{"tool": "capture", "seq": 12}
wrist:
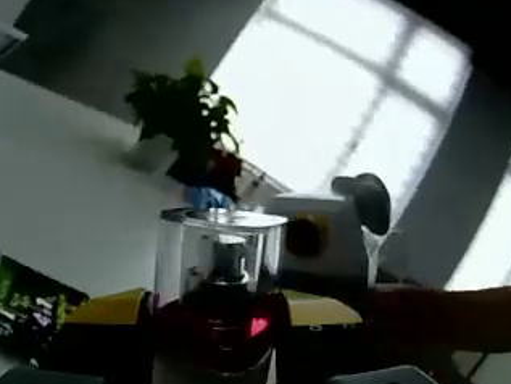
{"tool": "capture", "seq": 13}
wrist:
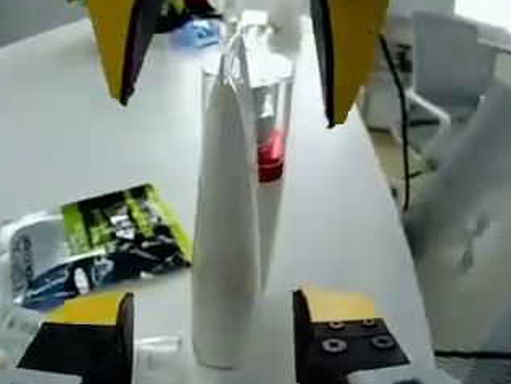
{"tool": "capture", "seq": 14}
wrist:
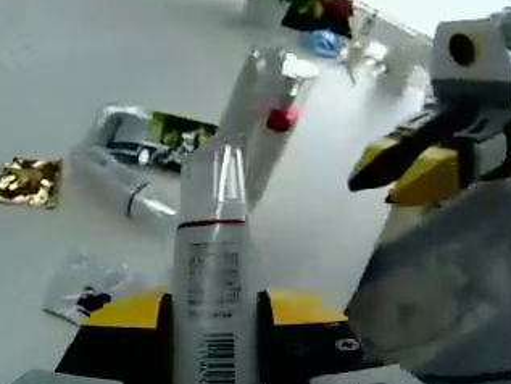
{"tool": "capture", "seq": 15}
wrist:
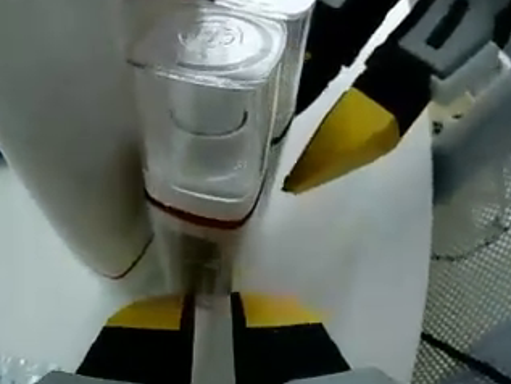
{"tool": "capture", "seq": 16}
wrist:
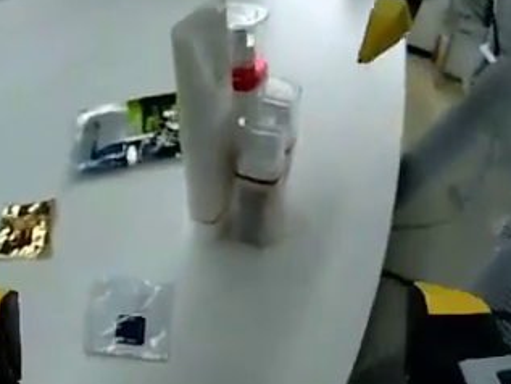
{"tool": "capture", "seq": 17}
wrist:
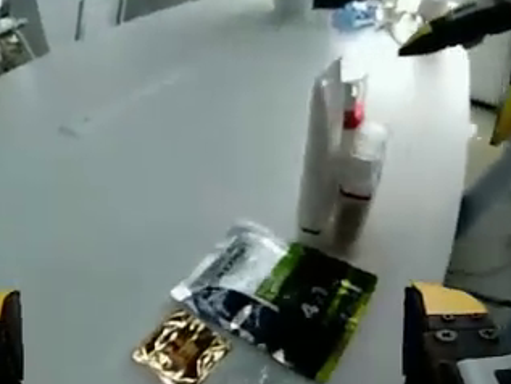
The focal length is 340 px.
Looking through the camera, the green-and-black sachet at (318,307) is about 0.285 m away.
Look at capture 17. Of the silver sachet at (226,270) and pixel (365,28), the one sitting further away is pixel (365,28).
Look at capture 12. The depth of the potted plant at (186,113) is 0.978 m.
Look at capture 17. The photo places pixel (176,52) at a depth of 0.784 m.
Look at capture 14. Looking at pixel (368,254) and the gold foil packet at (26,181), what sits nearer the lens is the gold foil packet at (26,181).
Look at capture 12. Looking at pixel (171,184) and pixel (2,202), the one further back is pixel (171,184).
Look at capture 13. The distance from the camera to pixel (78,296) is 0.214 m.
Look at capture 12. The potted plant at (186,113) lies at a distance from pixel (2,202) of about 0.710 m.
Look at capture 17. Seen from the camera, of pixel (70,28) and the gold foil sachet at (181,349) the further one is pixel (70,28).
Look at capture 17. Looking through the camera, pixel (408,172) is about 0.421 m away.
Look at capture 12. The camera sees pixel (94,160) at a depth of 0.725 m.
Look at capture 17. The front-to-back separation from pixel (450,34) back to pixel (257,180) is 0.125 m.
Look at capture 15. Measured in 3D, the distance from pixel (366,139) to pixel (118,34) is 0.081 m.
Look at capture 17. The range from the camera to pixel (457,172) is 0.415 m.
